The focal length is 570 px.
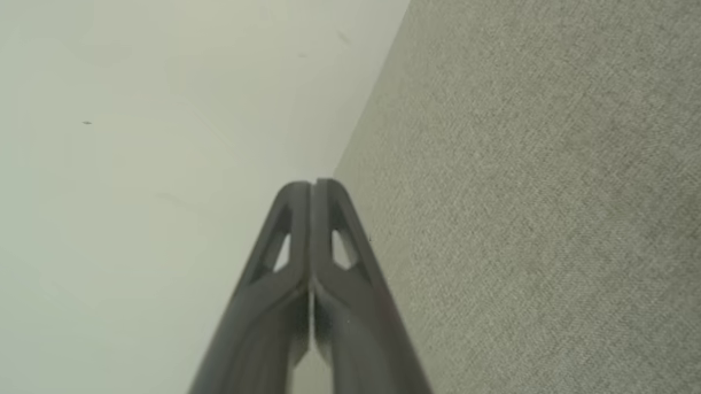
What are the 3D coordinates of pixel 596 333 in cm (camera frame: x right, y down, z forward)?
(8.5, 4.7, 19.7)

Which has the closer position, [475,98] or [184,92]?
[475,98]

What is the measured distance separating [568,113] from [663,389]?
116 mm

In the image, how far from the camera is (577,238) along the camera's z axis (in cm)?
21.6

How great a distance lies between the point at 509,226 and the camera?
0.26 m

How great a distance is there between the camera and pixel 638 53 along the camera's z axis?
0.692ft

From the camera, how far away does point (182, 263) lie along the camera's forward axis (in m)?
0.73

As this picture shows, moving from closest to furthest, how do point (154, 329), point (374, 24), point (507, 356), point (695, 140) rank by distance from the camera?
point (695, 140) → point (507, 356) → point (374, 24) → point (154, 329)

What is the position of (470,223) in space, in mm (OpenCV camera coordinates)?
(61, 13, 289)

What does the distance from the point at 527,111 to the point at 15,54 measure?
55.1 cm

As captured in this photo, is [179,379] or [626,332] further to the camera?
[179,379]

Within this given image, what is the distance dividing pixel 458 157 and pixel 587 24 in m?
0.10

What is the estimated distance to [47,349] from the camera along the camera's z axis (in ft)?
2.62

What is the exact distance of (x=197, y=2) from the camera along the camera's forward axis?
22.35 inches

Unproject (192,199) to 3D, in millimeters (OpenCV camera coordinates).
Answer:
(-194, 2, 686)

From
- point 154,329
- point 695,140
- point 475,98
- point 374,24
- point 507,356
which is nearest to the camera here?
point 695,140

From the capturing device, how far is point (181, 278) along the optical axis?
0.75 m

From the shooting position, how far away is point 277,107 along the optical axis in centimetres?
63.3

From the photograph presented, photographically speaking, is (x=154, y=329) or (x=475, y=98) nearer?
(x=475, y=98)

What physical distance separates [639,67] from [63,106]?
590 mm

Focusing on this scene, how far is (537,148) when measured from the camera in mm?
253

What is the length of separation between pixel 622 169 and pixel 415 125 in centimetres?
20.4

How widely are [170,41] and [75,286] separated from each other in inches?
14.51
